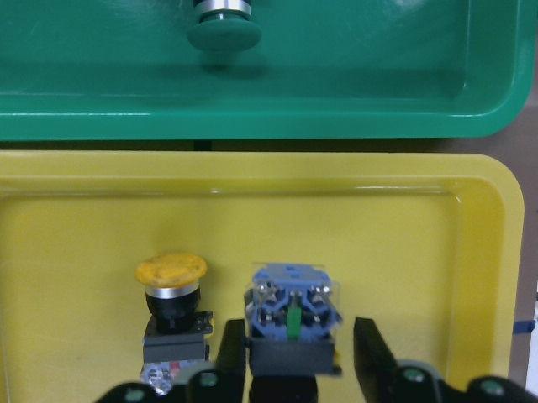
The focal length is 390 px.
What direction, left or right, puts the gripper in line with the yellow-capped button? Tell me briefly.
Answer:
My answer: left.
What advance is still needed to bring the fingertips level with the yellow-capped button? No need to be exact. Tell me briefly.
Answer:
5cm forward.
